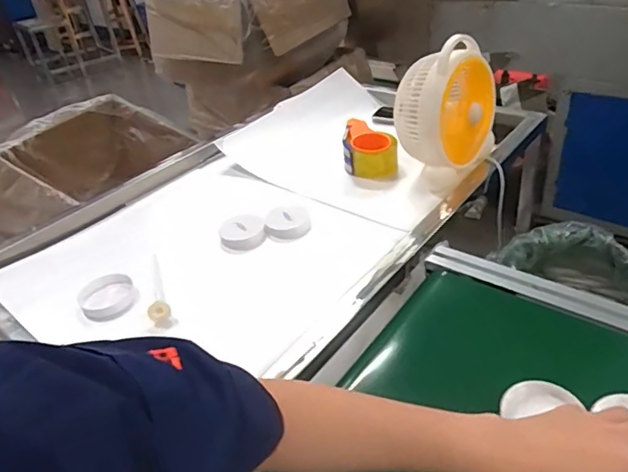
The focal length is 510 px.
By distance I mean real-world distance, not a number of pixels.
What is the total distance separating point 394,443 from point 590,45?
4.909 ft

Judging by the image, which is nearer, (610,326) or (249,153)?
(610,326)

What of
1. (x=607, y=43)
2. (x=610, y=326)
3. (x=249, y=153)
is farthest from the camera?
(x=607, y=43)

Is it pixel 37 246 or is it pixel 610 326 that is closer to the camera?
pixel 610 326

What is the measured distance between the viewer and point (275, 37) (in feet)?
5.171

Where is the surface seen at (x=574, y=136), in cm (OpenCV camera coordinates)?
(88.8, -33.9, 167.6)

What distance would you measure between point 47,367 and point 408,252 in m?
0.542

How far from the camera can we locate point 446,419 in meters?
0.414

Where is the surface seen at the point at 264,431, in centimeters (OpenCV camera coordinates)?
(-3.5, 14.0, 37.9)

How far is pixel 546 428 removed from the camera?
1.364 feet

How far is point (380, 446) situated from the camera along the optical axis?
40.7cm

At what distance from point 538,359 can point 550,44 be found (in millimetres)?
1215

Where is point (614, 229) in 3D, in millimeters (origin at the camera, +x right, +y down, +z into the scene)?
(1056, -23, 1746)

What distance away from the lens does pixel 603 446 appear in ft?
1.321

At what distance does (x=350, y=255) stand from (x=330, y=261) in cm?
3.6

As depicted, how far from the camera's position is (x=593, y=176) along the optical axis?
67.63 inches

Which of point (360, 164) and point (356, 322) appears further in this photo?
point (360, 164)

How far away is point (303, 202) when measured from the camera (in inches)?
36.07

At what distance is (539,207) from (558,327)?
1331 millimetres

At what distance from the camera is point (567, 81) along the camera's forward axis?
1.561 m

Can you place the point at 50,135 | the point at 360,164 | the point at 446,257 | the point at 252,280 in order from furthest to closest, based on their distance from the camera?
1. the point at 50,135
2. the point at 360,164
3. the point at 252,280
4. the point at 446,257

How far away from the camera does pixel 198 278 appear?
0.856 m

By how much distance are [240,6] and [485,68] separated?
36.75 inches
